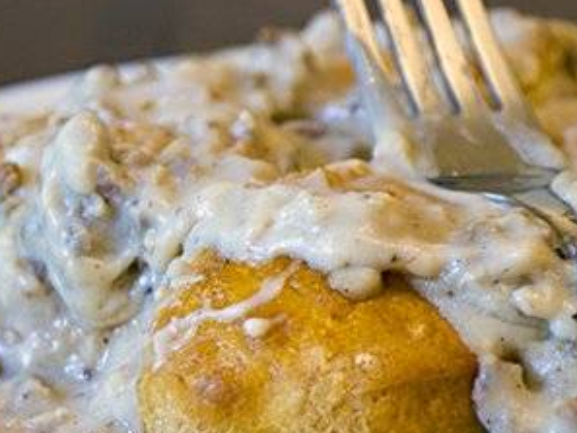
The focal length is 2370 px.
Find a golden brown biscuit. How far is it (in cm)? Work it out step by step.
Location: (309, 377)
Opposite edges: (150, 369), (469, 397)
Size in pixels = √((469 - 150)² + (397 - 369)²) = 320 px
True size ≈ 6.0 cm
Depth = focal length × true size / size in pixels = 2370 × 6.0 / 320 = 44.4 cm
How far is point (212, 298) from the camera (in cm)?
46.1
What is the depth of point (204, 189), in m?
0.48
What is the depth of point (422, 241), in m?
0.46
